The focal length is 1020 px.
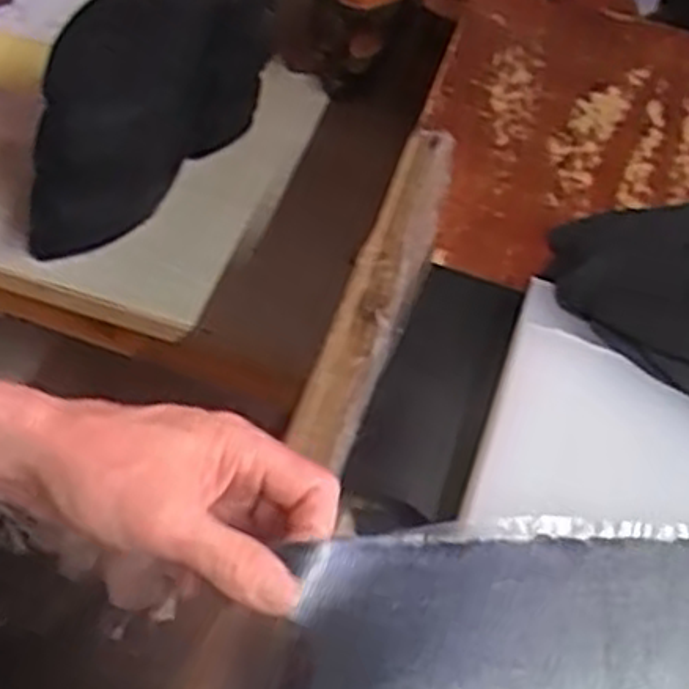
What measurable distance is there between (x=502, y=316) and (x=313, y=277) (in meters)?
0.383

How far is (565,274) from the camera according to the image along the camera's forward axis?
2.134ft

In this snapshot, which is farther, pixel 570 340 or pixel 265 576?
pixel 570 340

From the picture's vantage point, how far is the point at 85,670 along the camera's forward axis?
1.331m

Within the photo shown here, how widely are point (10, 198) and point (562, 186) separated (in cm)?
49.1

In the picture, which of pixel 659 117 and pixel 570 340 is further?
pixel 659 117

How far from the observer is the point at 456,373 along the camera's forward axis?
2.005 ft

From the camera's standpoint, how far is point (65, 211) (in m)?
0.771

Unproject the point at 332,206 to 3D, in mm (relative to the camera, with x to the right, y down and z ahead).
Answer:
(-12, -135, 995)

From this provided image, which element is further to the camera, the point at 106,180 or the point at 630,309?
the point at 106,180

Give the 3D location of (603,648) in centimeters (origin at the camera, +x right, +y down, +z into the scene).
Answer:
(10.9, 12.9, 45.1)

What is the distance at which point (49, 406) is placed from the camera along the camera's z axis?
16.01 inches

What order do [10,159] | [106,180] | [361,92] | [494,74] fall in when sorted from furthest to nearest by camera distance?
[361,92], [10,159], [494,74], [106,180]

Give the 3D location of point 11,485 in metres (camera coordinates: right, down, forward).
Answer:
(-0.136, 0.057, 0.414)

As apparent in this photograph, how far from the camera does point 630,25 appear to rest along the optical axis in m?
0.940

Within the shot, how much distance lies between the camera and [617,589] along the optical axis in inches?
18.03

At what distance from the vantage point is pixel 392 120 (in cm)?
103.9

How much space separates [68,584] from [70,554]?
5.01 inches

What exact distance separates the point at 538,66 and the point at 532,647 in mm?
570

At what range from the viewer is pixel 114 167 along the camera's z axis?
762mm

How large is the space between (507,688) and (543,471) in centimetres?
15.0

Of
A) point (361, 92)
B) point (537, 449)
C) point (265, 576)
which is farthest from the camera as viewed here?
point (361, 92)

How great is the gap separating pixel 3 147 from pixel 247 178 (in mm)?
242
